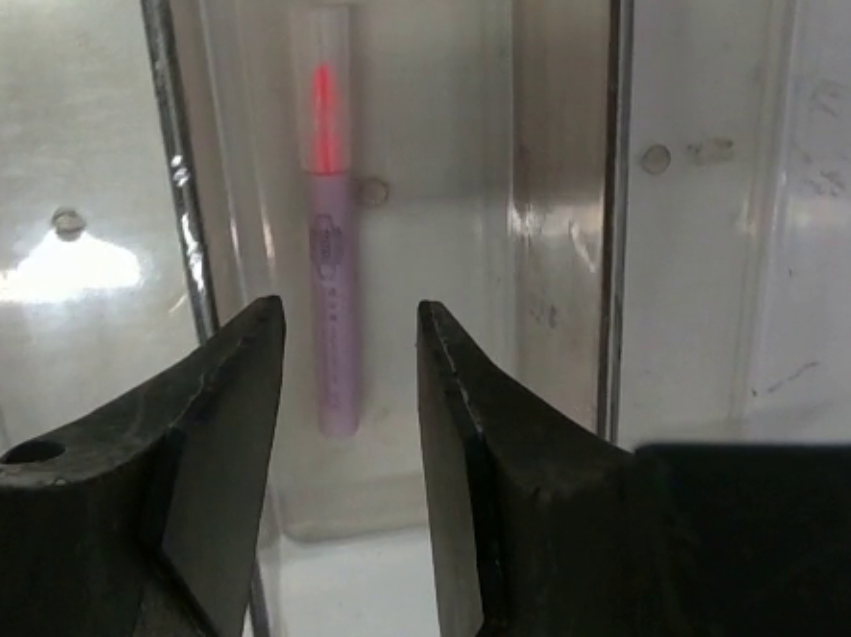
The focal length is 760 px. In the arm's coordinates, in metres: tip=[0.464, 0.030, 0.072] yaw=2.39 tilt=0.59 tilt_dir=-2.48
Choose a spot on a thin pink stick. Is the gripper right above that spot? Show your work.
Thin pink stick: at (337, 269)
Spot straight below the gripper: (336, 234)
Gap right in the image ≈ 0.000 m
Gap up in the image ≈ -0.010 m
Image right, in the arm's axes = (cos(yaw), sin(yaw)) = (cos(2.39), sin(2.39)) = (-0.731, 0.683)
Image up, in the arm's axes = (-sin(yaw), cos(yaw)) = (-0.683, -0.731)
Move = gap right * image right + gap up * image up = 0.000 * (-0.731, 0.683) + (-0.010) * (-0.683, -0.731) = (0.007, 0.007) m
Target = tip + move = (0.464, 0.030) + (0.007, 0.007) = (0.471, 0.037) m
Length of the move = sqrt(0.007^2 + 0.007^2) = 0.010 m
Lined up (within 0.02 m)? 0.010 < 0.02, so yes
